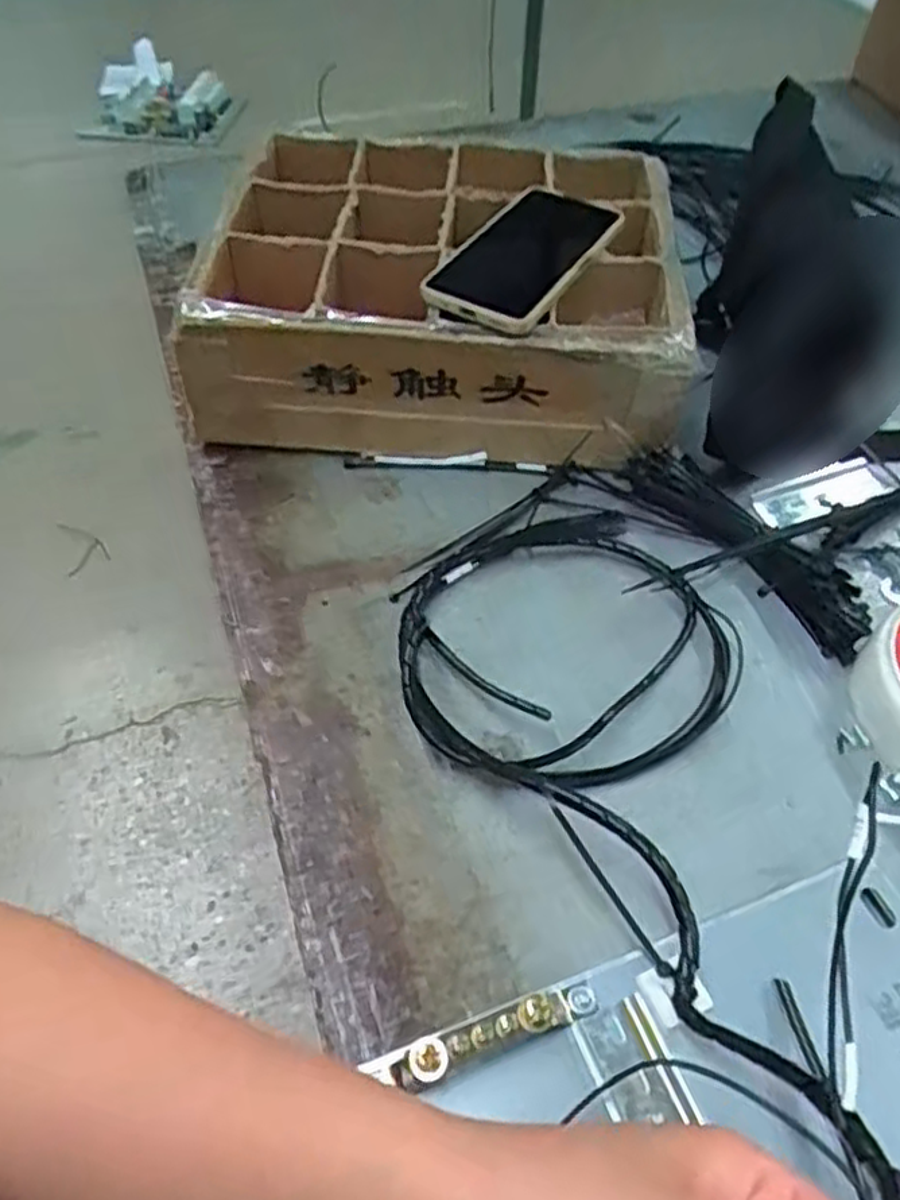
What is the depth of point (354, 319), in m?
0.631
